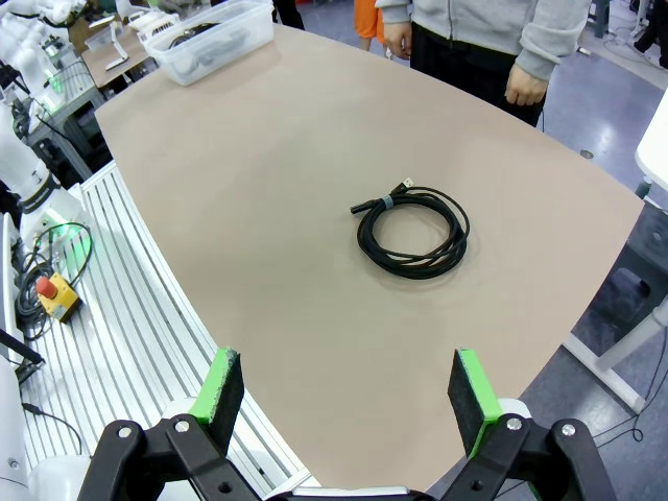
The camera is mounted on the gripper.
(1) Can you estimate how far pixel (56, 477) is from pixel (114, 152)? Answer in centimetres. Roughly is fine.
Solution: 70 centimetres
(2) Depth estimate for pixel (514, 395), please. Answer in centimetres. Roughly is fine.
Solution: 35 centimetres
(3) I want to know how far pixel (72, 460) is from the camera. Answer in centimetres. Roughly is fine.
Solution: 29 centimetres
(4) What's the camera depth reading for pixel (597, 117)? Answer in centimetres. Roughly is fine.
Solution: 185 centimetres
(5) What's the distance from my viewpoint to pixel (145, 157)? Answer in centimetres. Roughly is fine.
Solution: 69 centimetres
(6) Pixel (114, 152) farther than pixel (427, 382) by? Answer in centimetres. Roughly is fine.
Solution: 36 centimetres
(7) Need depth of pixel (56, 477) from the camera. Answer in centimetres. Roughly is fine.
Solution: 25 centimetres
